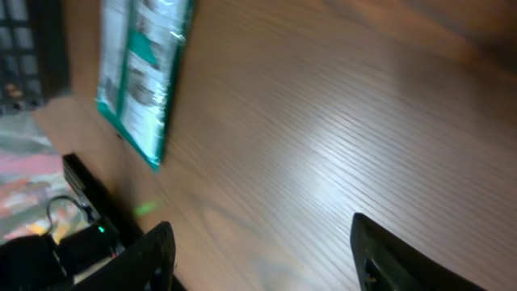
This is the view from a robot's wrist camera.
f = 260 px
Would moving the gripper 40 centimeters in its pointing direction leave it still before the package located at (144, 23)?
no

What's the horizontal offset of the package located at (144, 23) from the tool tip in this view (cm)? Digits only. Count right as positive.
-10.1

